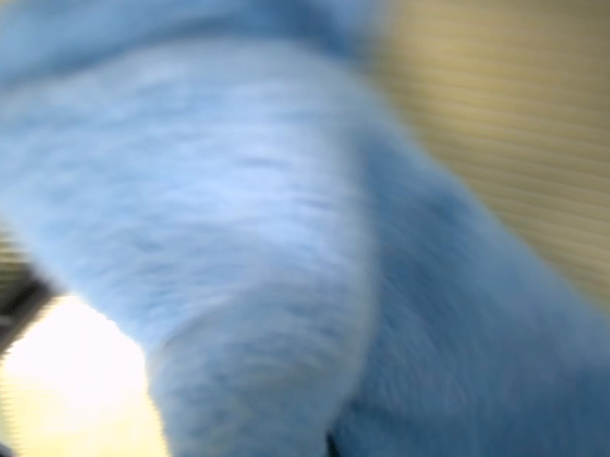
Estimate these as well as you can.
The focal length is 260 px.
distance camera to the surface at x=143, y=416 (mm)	123
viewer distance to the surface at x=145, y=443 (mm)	131
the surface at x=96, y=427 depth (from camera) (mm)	135
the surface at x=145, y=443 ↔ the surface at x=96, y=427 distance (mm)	34
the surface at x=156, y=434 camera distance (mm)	127
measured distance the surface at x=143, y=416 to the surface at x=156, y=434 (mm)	13
